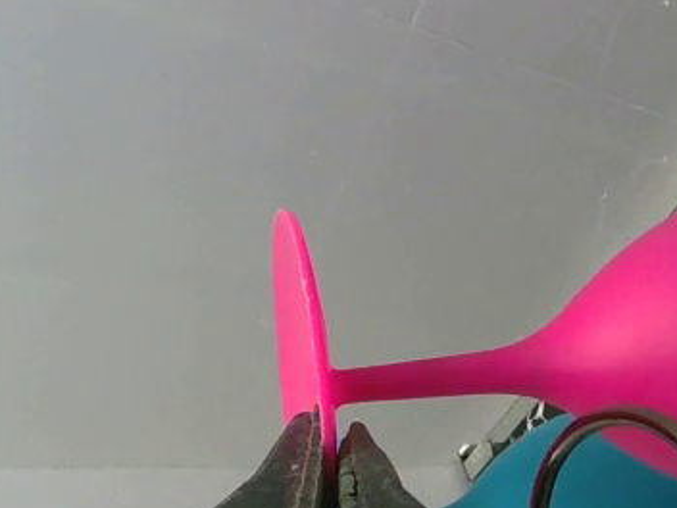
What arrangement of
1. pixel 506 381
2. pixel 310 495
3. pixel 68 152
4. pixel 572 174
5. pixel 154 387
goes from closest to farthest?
pixel 310 495 < pixel 506 381 < pixel 68 152 < pixel 572 174 < pixel 154 387

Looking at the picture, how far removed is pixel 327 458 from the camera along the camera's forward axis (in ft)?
0.401

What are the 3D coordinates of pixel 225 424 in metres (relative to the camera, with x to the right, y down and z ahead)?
(-0.095, 0.144, 0.625)

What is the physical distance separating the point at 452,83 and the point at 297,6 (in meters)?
0.107

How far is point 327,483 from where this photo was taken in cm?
11.9

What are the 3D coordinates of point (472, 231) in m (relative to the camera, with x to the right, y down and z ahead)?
(0.095, -0.015, 0.544)

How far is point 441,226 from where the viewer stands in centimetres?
53.6

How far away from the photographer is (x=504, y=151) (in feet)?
1.654

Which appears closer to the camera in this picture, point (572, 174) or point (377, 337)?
point (572, 174)

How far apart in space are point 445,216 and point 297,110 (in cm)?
13.6

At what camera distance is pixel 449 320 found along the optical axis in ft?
1.976

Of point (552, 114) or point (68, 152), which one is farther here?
point (552, 114)

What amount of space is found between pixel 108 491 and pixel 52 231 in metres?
0.247

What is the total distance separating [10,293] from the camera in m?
0.488

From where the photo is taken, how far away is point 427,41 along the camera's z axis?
0.443m

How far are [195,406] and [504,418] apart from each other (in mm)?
288

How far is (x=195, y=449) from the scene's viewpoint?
63.5cm

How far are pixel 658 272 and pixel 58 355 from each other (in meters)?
0.464

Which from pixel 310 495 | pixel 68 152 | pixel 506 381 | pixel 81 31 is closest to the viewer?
pixel 310 495

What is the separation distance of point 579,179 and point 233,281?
0.822ft

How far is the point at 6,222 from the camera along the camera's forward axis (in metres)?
0.457

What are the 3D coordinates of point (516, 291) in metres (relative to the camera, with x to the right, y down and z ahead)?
(0.140, 0.030, 0.593)

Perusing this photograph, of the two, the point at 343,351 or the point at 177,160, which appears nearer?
the point at 177,160
